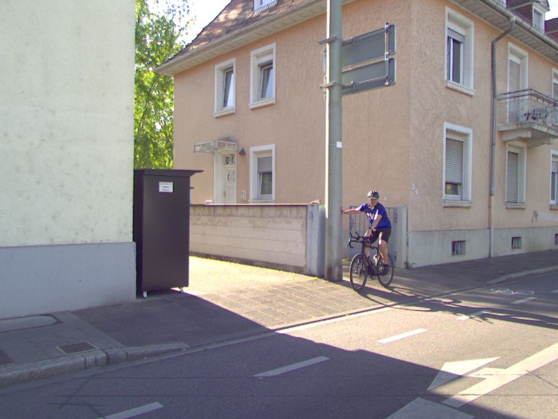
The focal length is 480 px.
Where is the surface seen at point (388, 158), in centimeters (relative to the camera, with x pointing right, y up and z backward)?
(289, 129, -1282)

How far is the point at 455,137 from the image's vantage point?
1425 centimetres

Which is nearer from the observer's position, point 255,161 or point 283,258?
point 283,258

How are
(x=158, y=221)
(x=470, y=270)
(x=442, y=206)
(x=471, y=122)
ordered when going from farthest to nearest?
1. (x=471, y=122)
2. (x=442, y=206)
3. (x=470, y=270)
4. (x=158, y=221)

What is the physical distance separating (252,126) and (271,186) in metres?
2.21

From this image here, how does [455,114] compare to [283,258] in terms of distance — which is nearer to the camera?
[283,258]

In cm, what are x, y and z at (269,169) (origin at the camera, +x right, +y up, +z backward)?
(-36, 134, -1656)

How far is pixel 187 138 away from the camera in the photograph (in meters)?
20.0

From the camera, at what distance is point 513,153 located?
673 inches

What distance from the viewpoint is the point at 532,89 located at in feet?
49.6

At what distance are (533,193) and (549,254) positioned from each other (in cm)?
259

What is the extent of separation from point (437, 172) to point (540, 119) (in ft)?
15.6

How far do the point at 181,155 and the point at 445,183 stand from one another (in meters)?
11.3

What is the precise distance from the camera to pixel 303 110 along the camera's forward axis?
15030 millimetres

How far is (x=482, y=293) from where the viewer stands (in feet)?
30.1

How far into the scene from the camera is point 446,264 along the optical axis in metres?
12.7

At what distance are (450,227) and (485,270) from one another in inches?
80.2

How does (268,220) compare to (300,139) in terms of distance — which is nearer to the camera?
(268,220)

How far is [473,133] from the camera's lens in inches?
576

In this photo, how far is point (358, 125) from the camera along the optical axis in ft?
44.3

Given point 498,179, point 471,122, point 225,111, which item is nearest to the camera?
point 471,122

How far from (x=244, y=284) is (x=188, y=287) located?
3.30 feet

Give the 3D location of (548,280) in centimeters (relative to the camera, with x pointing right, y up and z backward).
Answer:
(615, -155, -1125)
